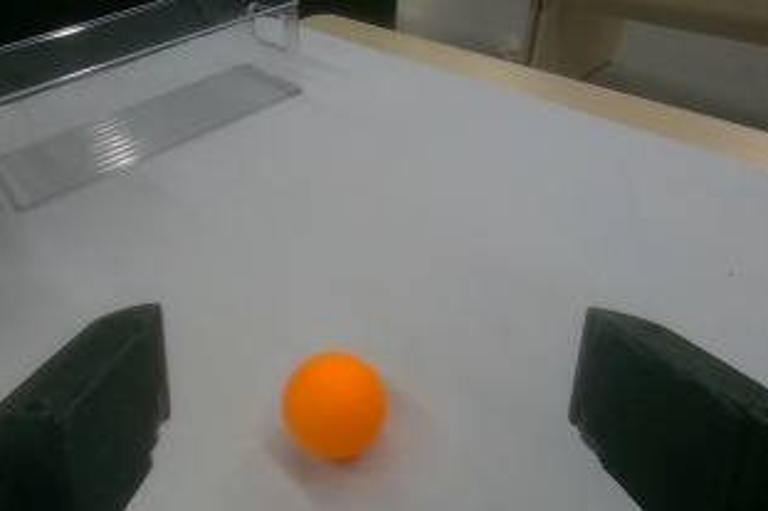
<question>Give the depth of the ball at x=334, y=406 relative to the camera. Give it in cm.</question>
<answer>19 cm or so.</answer>
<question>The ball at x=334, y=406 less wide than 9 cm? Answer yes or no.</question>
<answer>yes</answer>
